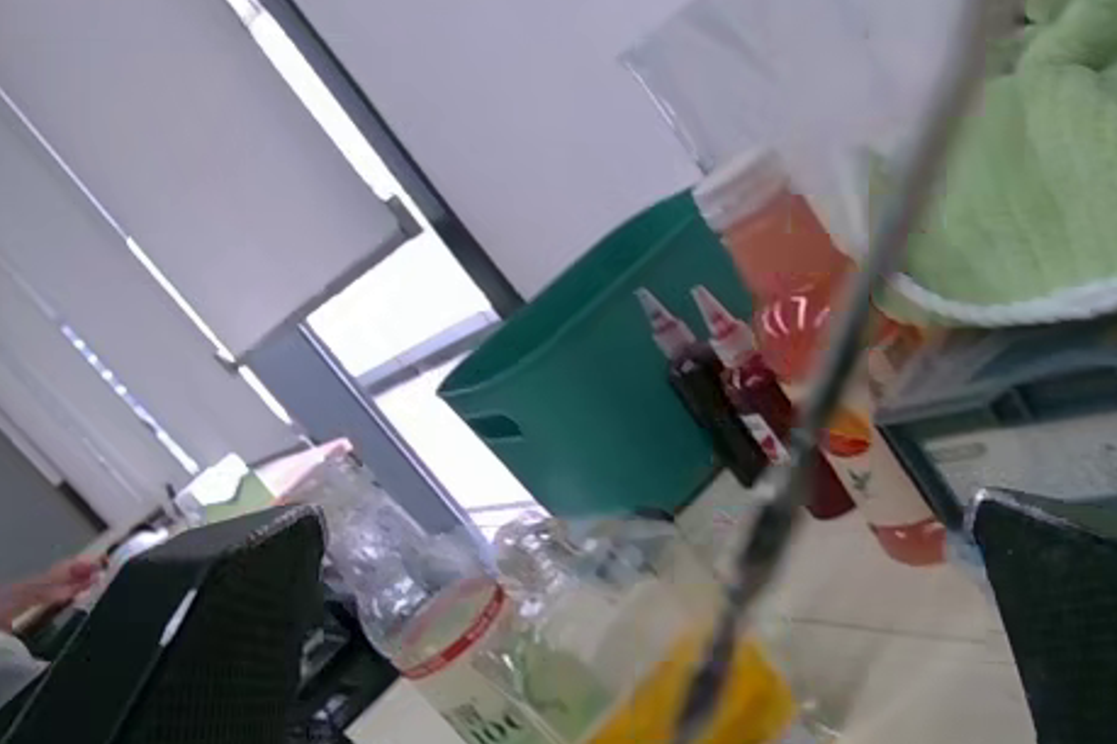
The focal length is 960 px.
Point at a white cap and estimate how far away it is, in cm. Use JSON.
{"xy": [755, 176], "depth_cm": 39.0}
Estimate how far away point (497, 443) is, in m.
0.679
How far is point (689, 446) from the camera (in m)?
0.631
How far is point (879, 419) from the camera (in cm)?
37.2
